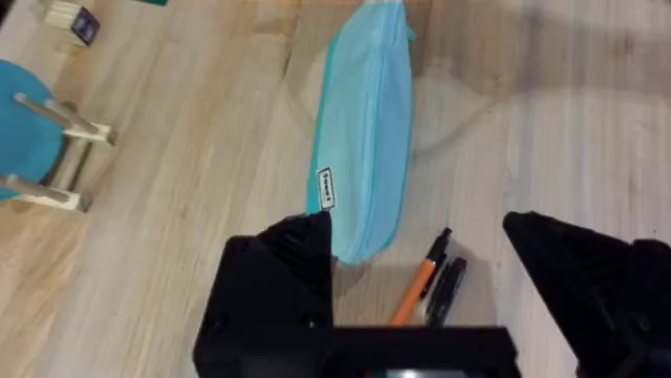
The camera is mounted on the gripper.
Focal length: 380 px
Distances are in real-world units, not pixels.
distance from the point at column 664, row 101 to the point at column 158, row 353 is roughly 51.6 cm
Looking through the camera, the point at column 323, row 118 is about 33.2 cm away.
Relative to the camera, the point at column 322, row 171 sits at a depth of 31.4 cm.
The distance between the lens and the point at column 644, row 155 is 35.4 cm.
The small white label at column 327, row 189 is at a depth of 30.7 cm.
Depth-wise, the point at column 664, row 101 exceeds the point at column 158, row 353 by 5.2 cm.
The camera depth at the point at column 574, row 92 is 37.3 cm.
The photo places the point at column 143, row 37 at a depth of 40.4 cm.
